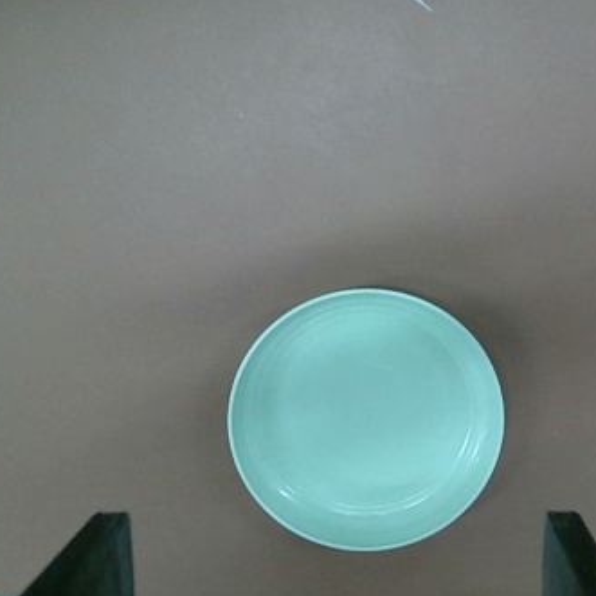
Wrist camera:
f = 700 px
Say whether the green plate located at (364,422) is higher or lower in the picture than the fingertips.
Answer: In the picture, the green plate located at (364,422) appears higher than the fingertips.
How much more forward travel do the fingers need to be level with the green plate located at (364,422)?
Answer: 352 millimeters along the approach axis.
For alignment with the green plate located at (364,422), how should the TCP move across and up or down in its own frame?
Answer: Move the gripper 5 millimeters left and 88 millimeters down.
